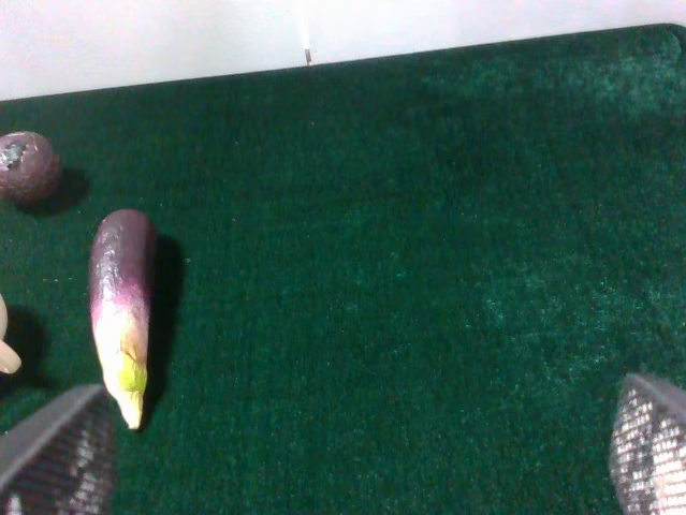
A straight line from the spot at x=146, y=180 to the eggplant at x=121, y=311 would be 17.3 cm long.
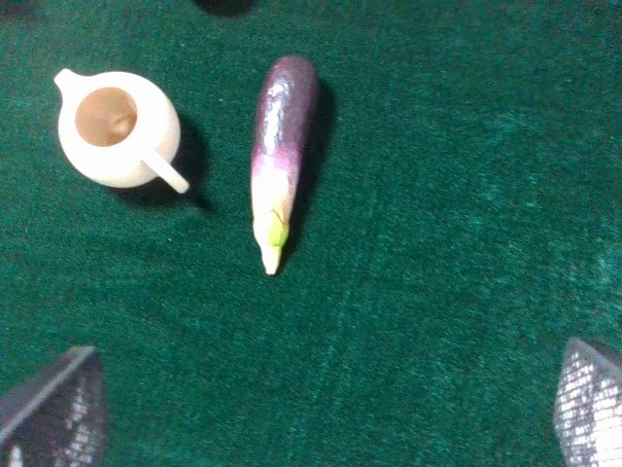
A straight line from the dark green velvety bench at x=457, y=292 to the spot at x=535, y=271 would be 6.0 cm long.
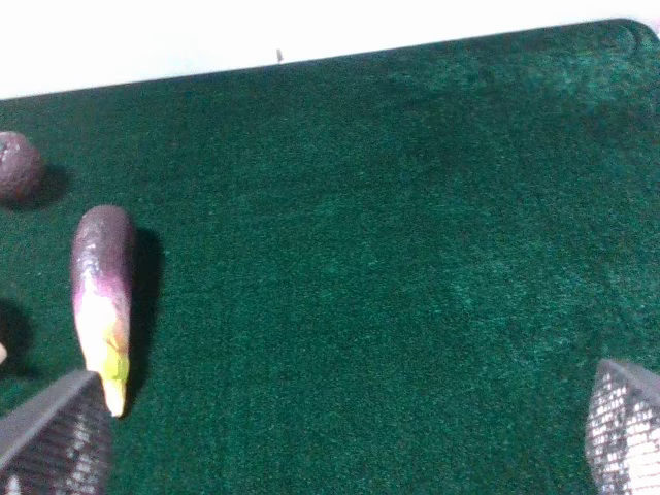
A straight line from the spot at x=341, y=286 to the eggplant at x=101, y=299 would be 17.1 cm long.
